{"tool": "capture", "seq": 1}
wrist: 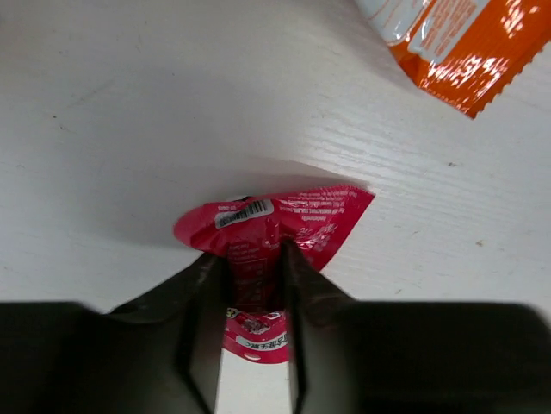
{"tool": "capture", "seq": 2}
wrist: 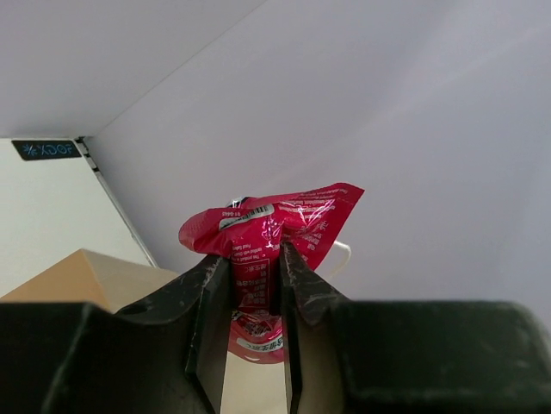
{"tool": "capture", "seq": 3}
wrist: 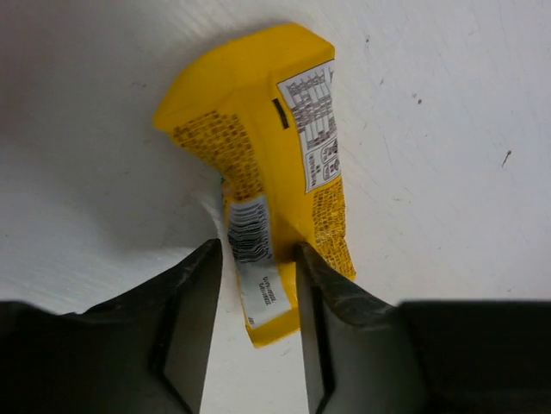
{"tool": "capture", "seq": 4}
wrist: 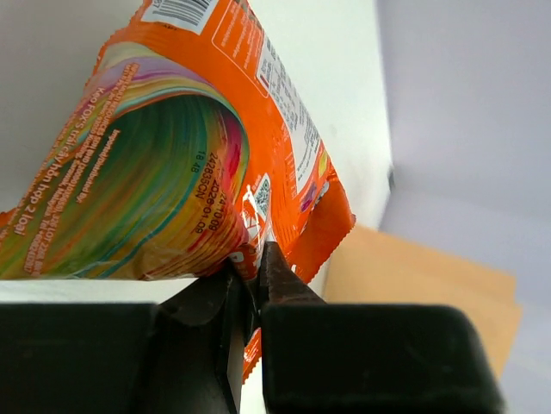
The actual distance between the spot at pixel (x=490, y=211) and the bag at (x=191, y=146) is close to 1021 millimetres.
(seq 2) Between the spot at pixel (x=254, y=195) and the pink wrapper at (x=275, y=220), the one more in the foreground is the pink wrapper at (x=275, y=220).
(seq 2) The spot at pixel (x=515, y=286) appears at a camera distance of 507 millimetres.
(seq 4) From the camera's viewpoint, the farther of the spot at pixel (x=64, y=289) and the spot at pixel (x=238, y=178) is the spot at pixel (x=64, y=289).
